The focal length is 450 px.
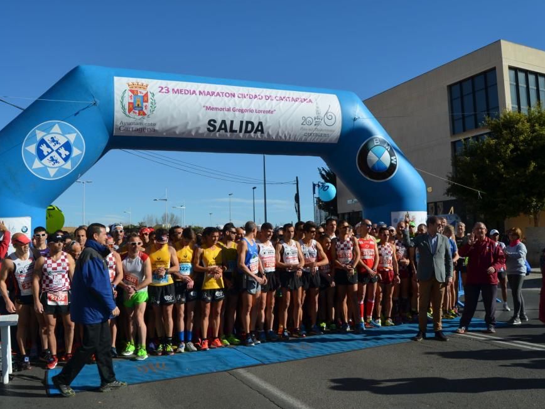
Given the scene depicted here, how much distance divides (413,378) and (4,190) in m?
6.41

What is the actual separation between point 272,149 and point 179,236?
3403 millimetres

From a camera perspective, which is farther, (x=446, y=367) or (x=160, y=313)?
(x=160, y=313)

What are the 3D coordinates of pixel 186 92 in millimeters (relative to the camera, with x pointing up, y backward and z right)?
(2101, -8467, -1611)

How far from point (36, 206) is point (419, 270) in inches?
243

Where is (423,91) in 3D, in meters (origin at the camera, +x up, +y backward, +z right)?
(7.48, -29.93, 9.99)

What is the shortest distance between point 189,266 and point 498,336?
4885 mm

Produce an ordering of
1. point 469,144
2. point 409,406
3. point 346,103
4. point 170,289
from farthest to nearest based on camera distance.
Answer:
point 469,144 > point 346,103 > point 170,289 > point 409,406

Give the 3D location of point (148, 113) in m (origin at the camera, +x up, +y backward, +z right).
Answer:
(1.65, -8.14, -2.24)

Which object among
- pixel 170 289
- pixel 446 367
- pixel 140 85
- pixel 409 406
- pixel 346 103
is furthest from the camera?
pixel 346 103

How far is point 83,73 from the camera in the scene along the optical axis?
7.72 metres

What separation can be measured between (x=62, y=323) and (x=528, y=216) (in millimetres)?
21146

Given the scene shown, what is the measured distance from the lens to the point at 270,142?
9.32m

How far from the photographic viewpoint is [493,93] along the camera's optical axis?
2518 centimetres

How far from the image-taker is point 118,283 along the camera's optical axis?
617cm

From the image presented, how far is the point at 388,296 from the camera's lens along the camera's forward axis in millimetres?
8162

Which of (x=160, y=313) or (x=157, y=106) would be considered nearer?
(x=160, y=313)

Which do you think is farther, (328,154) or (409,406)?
(328,154)

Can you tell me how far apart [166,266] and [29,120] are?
11.2 ft

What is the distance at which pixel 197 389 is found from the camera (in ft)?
15.8

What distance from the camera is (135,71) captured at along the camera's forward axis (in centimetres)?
825

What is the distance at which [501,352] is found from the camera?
608 cm

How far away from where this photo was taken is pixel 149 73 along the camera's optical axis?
8374mm
